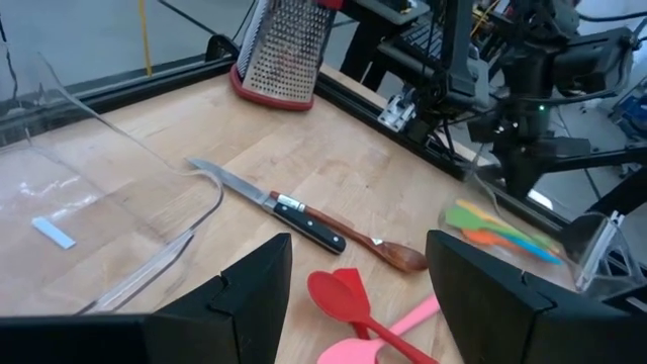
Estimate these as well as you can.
Q: Which side would I find the brown spoon at x=405, y=258 on relative to my fingers, left or right?
A: Right.
Q: What is the Euclidean distance from the gripper fingertips to the pink spatula at x=354, y=350?
A: Approx. 23.5 centimetres.
Q: In the wrist camera's image, what's the vertical gap between the brown spoon at x=405, y=258 and the gripper's pointing direction?
A: 17.5 centimetres down.
Q: Looking down the gripper's axis, how far ahead of the tips is the brown spoon at x=405, y=258?
A: Approx. 26.6 centimetres.
